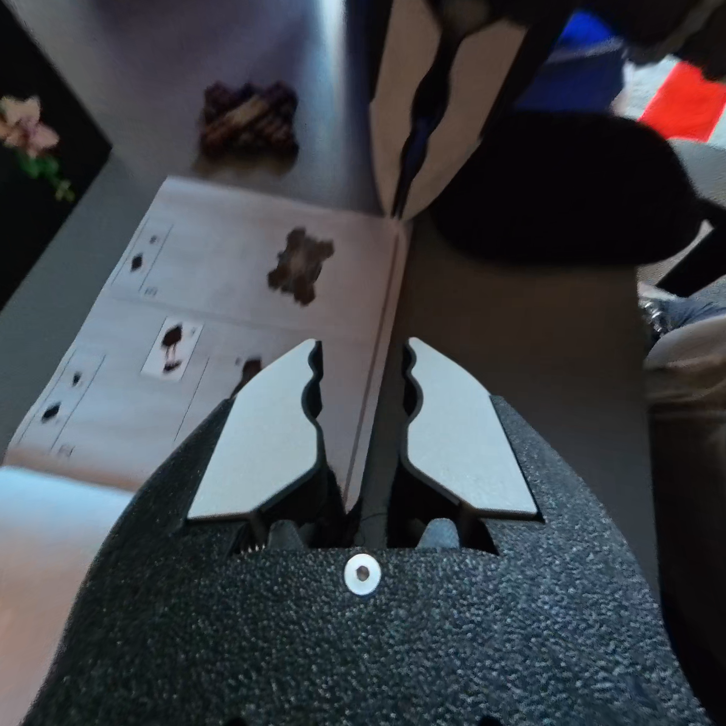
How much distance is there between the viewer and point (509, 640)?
43 mm

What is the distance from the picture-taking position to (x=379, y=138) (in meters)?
0.165

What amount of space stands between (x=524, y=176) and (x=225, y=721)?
27.2 centimetres

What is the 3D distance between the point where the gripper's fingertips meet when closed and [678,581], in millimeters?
252

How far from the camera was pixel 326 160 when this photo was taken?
227 mm

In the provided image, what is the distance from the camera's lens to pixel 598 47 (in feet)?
0.889

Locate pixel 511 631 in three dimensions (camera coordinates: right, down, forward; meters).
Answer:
(0.021, 0.038, 0.043)

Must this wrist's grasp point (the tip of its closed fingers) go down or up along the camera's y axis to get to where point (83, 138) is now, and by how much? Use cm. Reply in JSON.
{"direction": "up", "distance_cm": 13.8}

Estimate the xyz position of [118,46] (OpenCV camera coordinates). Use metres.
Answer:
(-0.208, -0.269, 0.259)

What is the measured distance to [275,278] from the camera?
193 millimetres

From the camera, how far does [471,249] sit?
0.653 feet

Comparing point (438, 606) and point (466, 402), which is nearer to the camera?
point (438, 606)

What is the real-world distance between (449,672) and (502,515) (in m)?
0.029

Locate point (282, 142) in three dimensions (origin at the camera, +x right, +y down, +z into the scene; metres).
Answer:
(-0.058, -0.159, 0.219)

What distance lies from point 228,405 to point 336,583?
6.0cm

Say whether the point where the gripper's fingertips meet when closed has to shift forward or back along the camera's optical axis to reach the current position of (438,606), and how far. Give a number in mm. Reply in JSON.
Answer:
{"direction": "back", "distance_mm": 98}

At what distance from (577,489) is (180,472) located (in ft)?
0.294

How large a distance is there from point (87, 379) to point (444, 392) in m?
0.192

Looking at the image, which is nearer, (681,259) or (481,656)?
(481,656)

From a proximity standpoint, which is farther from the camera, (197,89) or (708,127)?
(708,127)

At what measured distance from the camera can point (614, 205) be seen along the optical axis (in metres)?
0.202

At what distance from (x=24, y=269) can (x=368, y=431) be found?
22.9 centimetres

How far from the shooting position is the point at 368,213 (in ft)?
0.698

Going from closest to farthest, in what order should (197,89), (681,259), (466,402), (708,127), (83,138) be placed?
(466,402) < (83,138) < (197,89) < (681,259) < (708,127)

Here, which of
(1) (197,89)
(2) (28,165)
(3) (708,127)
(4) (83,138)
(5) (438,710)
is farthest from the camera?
(3) (708,127)

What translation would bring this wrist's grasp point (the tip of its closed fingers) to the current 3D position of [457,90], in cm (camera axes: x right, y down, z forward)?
(4.6, -12.4, 0.4)

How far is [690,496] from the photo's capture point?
0.182m
